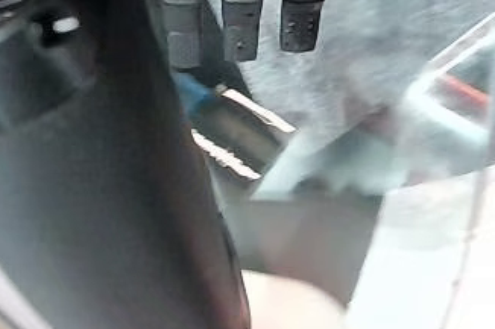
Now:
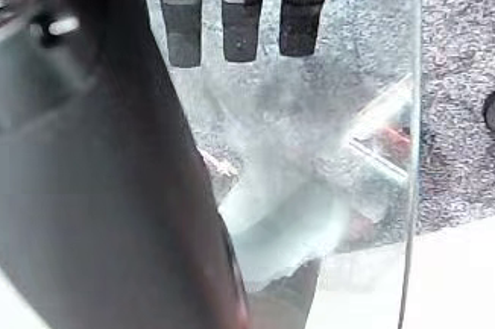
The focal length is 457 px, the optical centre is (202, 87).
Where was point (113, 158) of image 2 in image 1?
on the gripper
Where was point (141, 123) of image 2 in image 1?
on the gripper
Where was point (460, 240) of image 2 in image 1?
out of view
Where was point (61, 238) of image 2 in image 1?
on the gripper
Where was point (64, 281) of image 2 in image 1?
on the gripper
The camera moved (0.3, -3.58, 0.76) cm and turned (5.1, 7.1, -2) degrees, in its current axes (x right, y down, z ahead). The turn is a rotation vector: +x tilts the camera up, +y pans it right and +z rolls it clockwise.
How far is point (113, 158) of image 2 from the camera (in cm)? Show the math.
In image 1: it moves with the camera, so can't triangulate
Estimated depth ≈ 6.6 cm
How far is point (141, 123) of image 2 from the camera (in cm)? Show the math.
In image 1: it moves with the camera, so can't triangulate
Estimated depth ≈ 6.9 cm
